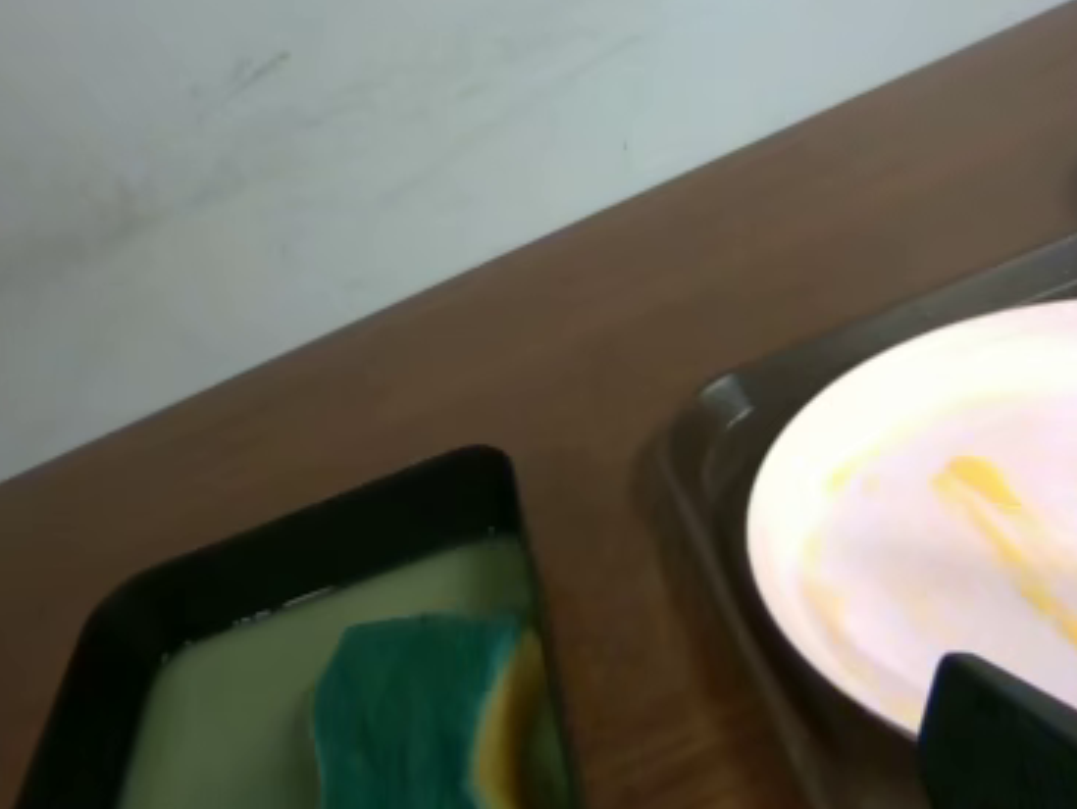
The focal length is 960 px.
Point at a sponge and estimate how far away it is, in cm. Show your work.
Location: (428, 698)
Edges: (319, 758), (519, 758)
Apparent size = 519 − 319 = 200 px
Actual size ≈ 5.9 cm
Distance from the camera = focal length × actual size / apparent size = 960 × 5.9 / 200 = 28.3 cm
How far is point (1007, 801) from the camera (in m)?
0.083
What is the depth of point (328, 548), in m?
0.393
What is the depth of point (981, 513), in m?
0.298
